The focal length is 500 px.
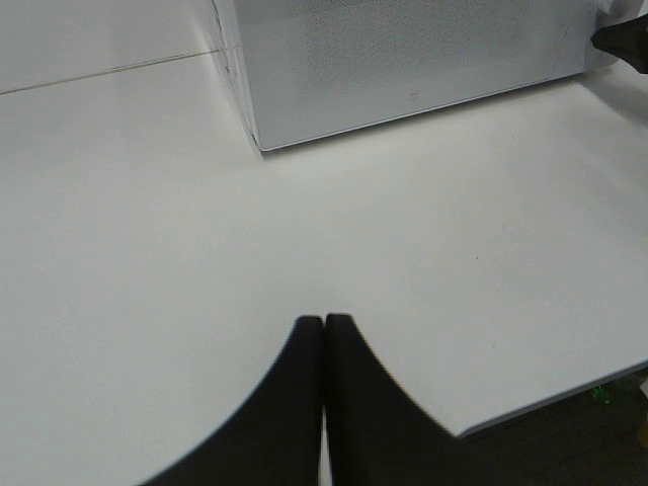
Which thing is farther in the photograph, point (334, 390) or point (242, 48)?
point (242, 48)

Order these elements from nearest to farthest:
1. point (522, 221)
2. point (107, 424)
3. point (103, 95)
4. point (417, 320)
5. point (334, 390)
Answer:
point (334, 390) → point (107, 424) → point (417, 320) → point (522, 221) → point (103, 95)

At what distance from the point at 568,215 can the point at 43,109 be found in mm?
611

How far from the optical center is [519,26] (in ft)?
1.695

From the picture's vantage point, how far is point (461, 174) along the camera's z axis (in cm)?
51.2

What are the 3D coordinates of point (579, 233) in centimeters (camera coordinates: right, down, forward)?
(23.2, 1.1, 45.4)

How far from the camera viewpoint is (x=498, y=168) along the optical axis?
0.515 meters

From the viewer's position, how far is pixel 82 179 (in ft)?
1.760

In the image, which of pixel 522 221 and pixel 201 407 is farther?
pixel 522 221

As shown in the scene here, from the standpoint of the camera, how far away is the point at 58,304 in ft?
1.415

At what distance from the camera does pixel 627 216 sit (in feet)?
1.525

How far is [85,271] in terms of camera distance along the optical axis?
45.3 centimetres

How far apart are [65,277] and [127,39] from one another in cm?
42.1

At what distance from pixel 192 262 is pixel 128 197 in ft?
0.389

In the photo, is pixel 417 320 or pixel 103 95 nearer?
pixel 417 320

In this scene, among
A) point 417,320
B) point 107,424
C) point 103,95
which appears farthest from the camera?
point 103,95

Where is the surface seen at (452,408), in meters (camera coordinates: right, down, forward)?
(0.092, 0.133, 0.355)

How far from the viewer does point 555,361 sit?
375 millimetres

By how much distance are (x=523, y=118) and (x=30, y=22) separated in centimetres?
72.6

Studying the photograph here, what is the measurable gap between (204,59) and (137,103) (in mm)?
119

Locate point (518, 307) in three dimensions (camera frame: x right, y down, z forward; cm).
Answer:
(15.9, 7.0, 40.7)

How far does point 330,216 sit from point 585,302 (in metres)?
0.229

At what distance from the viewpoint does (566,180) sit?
0.498 meters
